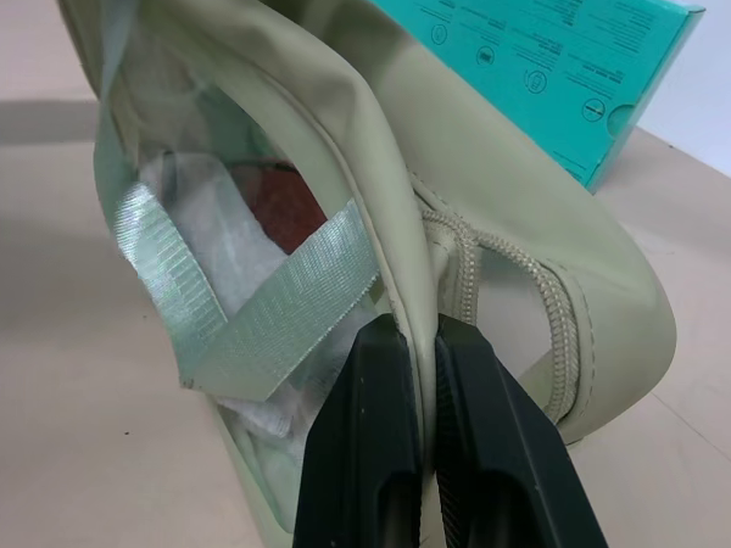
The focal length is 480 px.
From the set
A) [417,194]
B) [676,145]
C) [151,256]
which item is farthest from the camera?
[676,145]

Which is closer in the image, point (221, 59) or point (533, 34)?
point (221, 59)

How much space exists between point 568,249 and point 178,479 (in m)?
0.169

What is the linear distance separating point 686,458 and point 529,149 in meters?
0.220

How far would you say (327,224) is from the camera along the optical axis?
0.322ft

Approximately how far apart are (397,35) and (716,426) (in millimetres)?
277

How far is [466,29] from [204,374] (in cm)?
39.9

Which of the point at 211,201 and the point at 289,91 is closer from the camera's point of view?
the point at 289,91

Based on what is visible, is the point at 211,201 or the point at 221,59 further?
the point at 211,201

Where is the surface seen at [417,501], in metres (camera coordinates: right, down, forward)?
(0.007, 0.030, 0.063)

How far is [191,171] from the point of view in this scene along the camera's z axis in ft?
0.575

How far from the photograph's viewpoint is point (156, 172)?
6.89 inches

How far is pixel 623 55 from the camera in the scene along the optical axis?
0.347 metres

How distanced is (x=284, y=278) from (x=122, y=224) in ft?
0.338

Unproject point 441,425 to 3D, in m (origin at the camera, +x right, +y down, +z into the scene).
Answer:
(0.011, 0.023, 0.072)

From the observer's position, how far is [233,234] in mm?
167

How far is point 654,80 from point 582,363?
13.42 inches

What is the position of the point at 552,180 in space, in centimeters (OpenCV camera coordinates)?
(4.4, -2.2, 11.4)

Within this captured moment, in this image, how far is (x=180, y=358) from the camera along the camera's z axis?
6.02 inches

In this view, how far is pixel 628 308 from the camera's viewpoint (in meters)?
0.097

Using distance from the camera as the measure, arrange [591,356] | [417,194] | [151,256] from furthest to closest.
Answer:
[151,256]
[417,194]
[591,356]

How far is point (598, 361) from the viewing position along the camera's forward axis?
0.303 feet

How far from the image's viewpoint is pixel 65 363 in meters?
0.213
